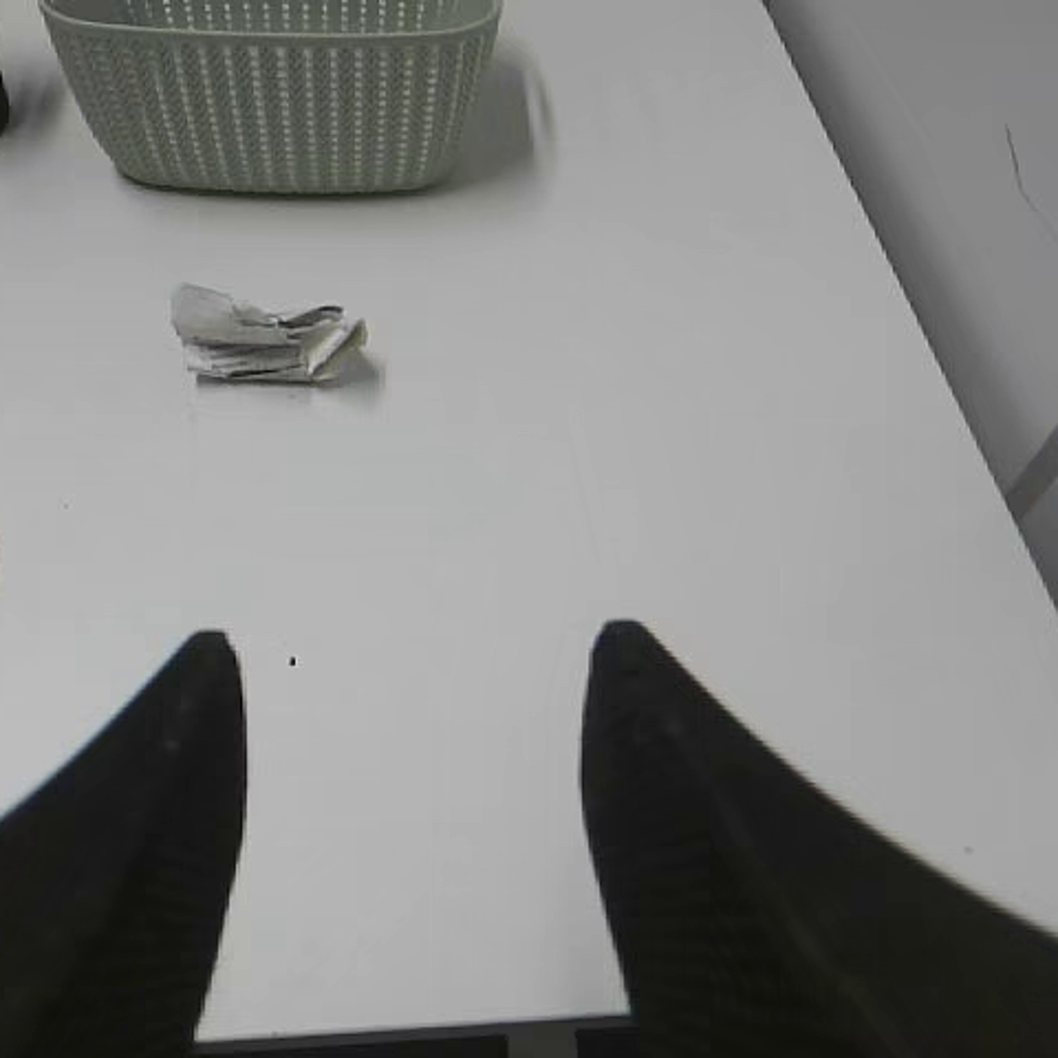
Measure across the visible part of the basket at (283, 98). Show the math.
True size ≈ 17.5 cm
Edges: (76, 96), (474, 96)
Apparent size = 474 - 76 = 398 px
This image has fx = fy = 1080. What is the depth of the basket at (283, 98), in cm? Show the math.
Depth = focal length · true size / apparent size = 1080 · 17.5 / 398 = 47.5 cm
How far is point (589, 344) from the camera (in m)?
0.460
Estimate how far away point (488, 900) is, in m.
0.320
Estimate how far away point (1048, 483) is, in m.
0.426
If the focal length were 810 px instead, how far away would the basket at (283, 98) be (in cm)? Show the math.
Depth = focal length · true size / apparent size = 810 · 17.5 / 398 = 35.6 cm
